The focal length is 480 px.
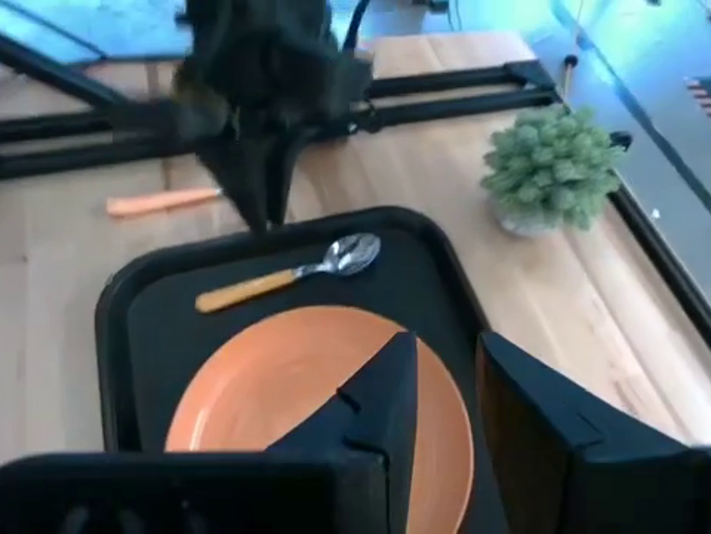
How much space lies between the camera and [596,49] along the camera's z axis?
2265 millimetres

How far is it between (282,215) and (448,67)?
0.480 m

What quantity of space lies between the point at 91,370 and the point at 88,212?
18.0 centimetres

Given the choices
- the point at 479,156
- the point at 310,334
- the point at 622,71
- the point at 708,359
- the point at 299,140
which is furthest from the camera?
the point at 622,71

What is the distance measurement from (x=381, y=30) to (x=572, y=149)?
195.3 centimetres

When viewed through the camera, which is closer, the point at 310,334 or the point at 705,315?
the point at 310,334

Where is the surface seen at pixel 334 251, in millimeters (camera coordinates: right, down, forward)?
(-22, -17, 529)

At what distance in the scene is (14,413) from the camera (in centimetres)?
43.2

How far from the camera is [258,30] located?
0.294m

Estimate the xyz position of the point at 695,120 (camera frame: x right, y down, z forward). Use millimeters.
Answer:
(1554, -670, 2035)

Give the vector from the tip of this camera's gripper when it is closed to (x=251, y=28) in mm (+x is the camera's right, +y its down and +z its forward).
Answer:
(-84, -160, 186)

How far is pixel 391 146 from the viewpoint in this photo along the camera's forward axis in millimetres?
632

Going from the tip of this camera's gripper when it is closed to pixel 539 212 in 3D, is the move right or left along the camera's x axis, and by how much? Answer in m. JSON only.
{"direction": "right", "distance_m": 0.175}

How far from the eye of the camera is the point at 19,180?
55.7 centimetres

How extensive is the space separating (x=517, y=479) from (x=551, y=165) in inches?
17.92

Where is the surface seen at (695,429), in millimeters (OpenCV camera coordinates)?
(352, 169, 460)

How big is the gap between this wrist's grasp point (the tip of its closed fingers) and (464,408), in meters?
0.340

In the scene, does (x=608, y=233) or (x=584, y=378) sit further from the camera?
(x=608, y=233)

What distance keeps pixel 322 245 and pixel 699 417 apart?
17.46 inches

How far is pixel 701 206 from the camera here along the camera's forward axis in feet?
5.787

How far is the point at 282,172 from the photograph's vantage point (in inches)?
14.07

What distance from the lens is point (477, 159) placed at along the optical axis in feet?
2.075

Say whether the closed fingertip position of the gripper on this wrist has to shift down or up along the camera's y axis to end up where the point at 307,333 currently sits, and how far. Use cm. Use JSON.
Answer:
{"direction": "down", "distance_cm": 4.4}

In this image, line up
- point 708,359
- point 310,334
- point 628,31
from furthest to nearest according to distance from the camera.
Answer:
point 628,31 > point 708,359 > point 310,334

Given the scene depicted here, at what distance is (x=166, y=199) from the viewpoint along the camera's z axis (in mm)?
553

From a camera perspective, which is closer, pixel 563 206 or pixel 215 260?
pixel 563 206

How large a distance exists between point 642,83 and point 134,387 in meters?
2.509
